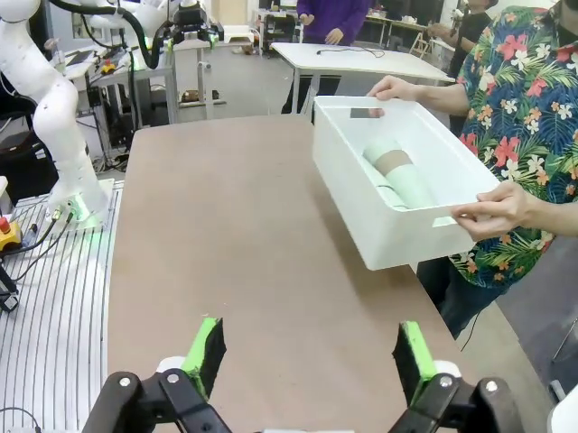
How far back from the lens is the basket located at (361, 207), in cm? 50.8
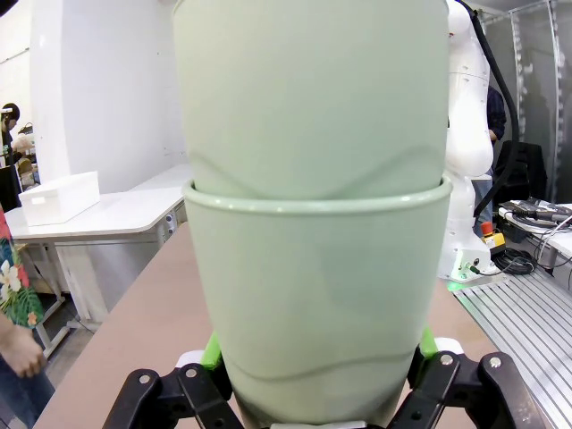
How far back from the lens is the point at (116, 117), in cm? 213.8
